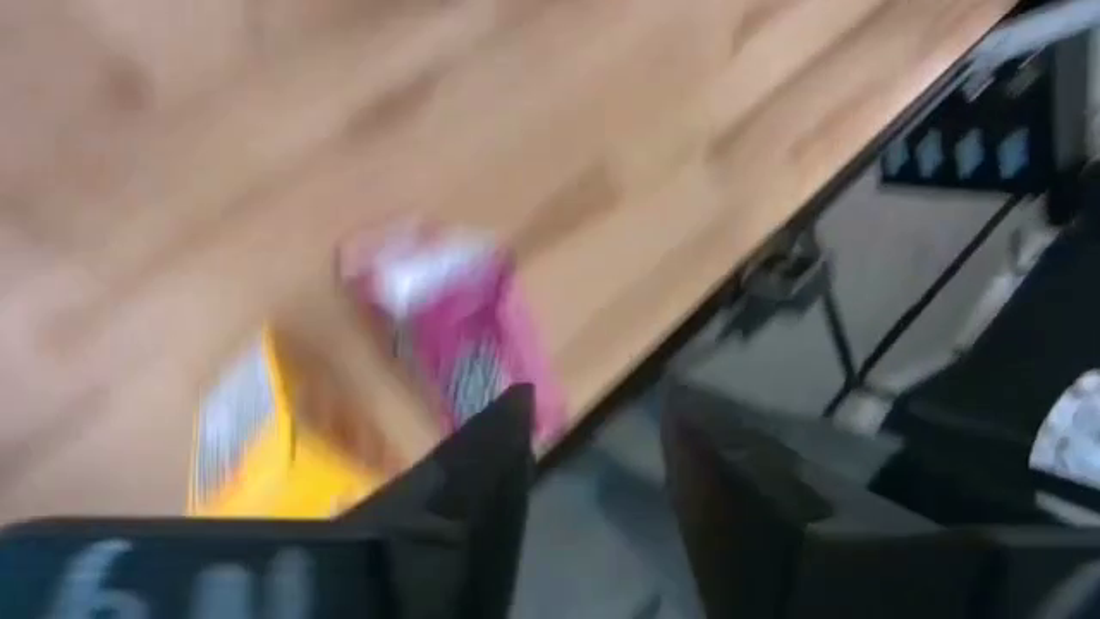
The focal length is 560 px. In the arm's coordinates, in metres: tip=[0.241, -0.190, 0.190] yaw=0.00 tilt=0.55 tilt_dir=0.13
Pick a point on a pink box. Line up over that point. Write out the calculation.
Pink box: at (456, 336)
Spot straight below the gripper: (452, 314)
Gap right in the picture ≈ 0.001 m
Gap up in the picture ≈ -0.007 m
Picture right, in the arm's axes = (cos(yaw), sin(yaw)) = (cos(0.00), sin(0.00)) = (1.000, 0.000)
Picture up, in the arm's axes = (-sin(yaw), cos(yaw)) = (0.000, 1.000)
Move = gap right × picture right + gap up × picture up = 0.001 × (1.000, 0.000) + (-0.007) × (0.000, 1.000) = (0.001, -0.007) m
Target = tip + move = (0.241, -0.190) + (0.001, -0.007) = (0.242, -0.197) m
Distance to move = √(0.001² + (-0.007)²) = 0.007 m
Already lined up (within 0.02 m)? 0.007 < 0.02, so yes
